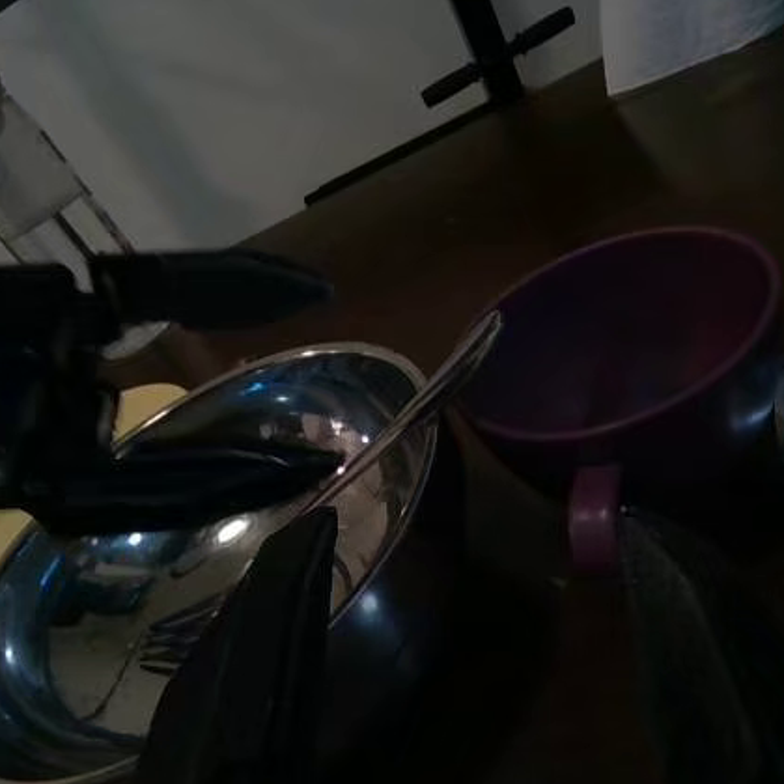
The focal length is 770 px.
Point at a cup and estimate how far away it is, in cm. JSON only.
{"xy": [624, 385], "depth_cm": 24.4}
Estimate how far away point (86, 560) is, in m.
0.26
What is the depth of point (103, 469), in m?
0.21
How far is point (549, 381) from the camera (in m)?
0.24
